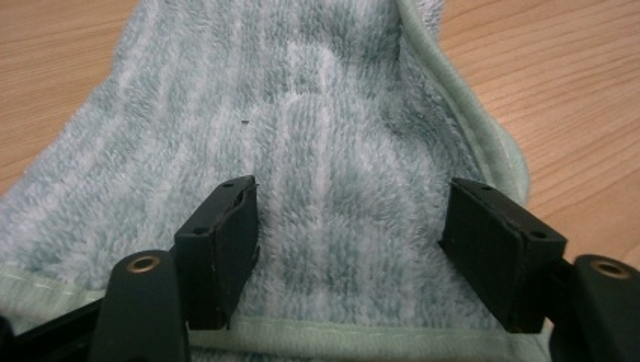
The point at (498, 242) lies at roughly 7 cm from the camera.
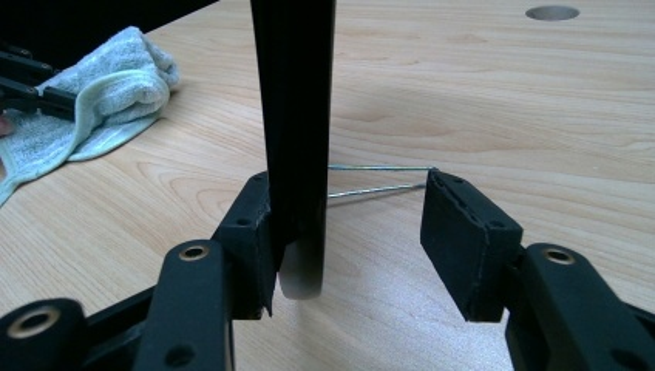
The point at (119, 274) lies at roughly 18 cm from the camera.
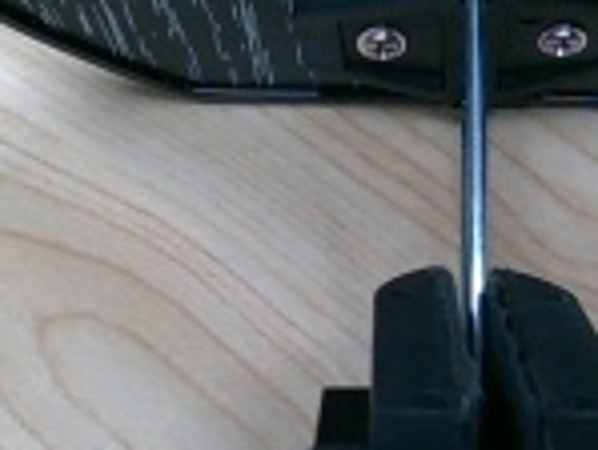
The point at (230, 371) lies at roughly 12 cm from the camera.
